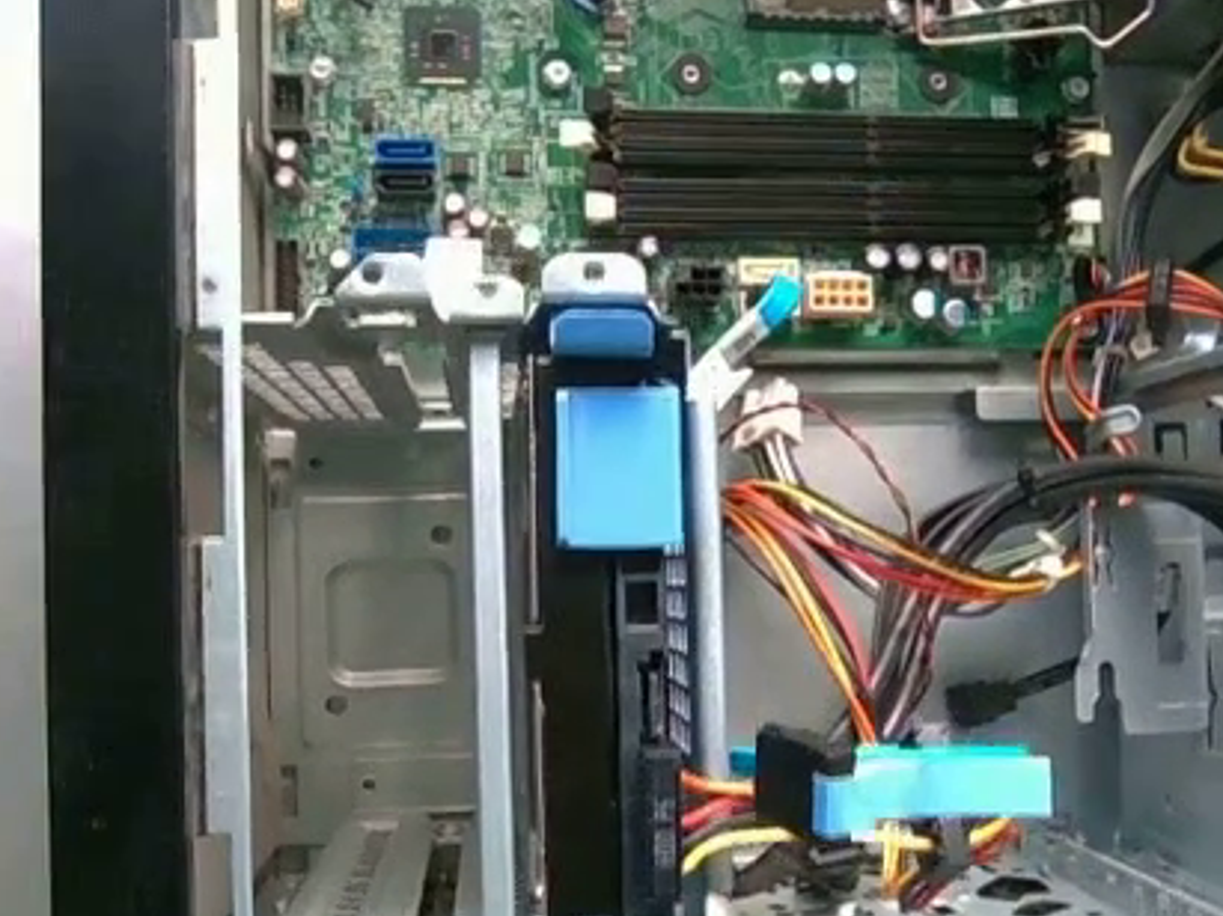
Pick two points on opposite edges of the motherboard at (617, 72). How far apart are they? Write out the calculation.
Real span: about 24.1 cm
Edges: (272, 72), (1093, 72)
Span in pixels = 1093 - 272 = 821 px
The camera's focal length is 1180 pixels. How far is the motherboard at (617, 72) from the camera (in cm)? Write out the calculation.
Depth = focal length * real span / span in pixels = 1180 * 24.1 / 821 = 34.6 cm
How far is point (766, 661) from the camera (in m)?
0.35
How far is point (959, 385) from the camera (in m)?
0.36
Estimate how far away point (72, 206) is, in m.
0.17
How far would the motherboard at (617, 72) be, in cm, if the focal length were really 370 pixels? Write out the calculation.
Depth = focal length * real span / span in pixels = 370 * 24.1 / 821 = 10.9 cm
